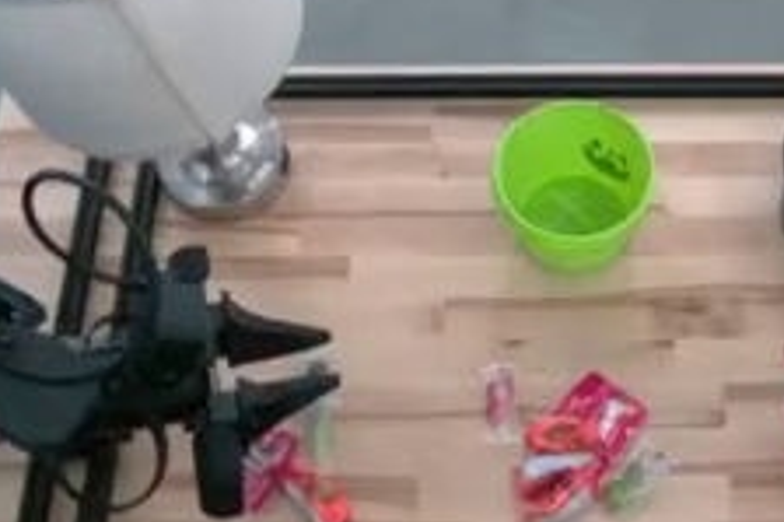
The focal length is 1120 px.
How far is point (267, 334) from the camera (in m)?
0.759
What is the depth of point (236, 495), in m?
0.684
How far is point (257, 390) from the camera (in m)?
0.720
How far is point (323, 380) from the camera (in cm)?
74.9
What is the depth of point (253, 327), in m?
0.756
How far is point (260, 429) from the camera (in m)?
0.742
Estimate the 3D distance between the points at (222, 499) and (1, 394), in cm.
14.4
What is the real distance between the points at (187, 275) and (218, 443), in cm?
13.2
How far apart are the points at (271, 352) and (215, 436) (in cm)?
10.3
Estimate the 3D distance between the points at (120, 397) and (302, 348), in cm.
13.1
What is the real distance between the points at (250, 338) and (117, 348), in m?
0.088
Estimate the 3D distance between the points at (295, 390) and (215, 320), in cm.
7.6
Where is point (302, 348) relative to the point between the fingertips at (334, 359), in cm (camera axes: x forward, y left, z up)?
0.8, 2.3, 0.6
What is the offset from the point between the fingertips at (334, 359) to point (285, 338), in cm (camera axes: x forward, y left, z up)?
-0.5, 3.3, 1.5
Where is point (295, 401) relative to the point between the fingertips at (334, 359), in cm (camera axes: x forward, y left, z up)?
-2.7, 2.1, -2.5
